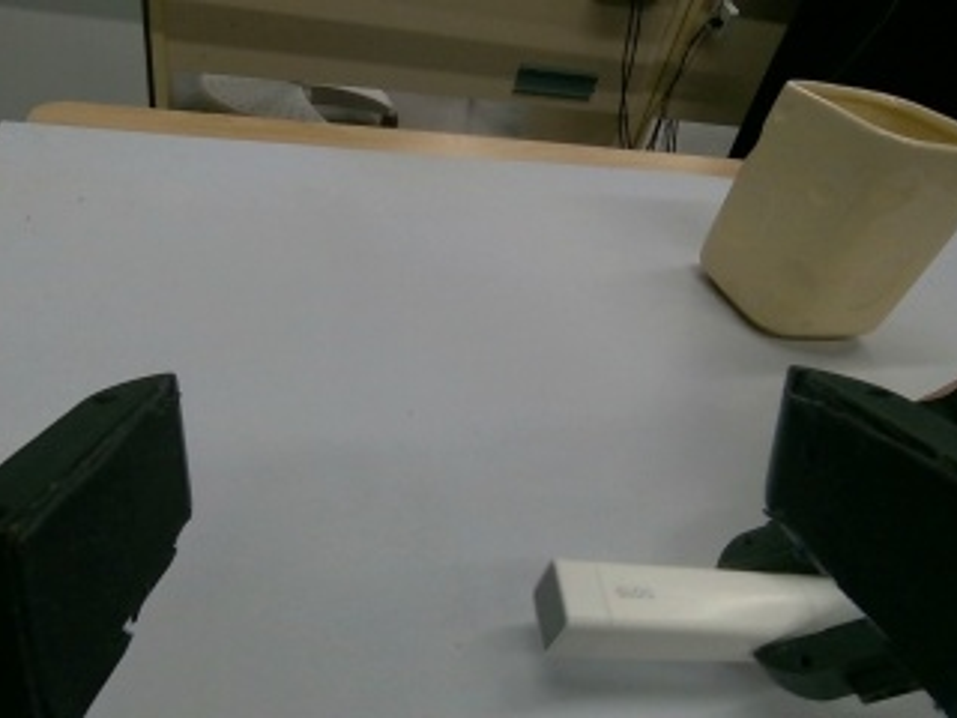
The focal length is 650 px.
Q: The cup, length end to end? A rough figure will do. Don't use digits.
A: fourteen centimetres
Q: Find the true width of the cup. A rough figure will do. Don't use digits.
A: ten centimetres
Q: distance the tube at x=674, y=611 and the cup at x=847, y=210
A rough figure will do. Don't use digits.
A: twenty-two centimetres
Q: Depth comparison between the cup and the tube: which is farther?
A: the cup
